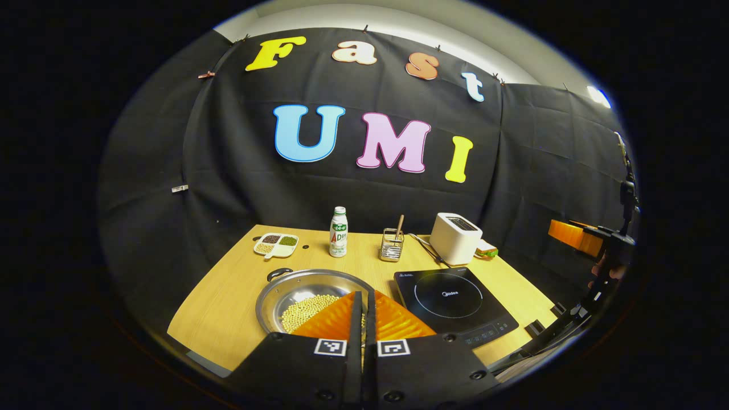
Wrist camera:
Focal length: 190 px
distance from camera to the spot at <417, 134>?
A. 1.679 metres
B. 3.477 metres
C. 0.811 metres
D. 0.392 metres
C

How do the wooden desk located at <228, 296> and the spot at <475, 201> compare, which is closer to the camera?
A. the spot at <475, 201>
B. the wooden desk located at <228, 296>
B

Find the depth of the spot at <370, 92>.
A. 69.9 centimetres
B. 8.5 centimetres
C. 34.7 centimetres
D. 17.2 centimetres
A

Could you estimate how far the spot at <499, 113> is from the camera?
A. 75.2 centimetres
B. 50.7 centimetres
A

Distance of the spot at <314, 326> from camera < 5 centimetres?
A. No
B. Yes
A

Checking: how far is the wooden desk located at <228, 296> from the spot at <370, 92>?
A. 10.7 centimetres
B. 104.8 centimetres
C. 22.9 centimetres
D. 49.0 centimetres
B

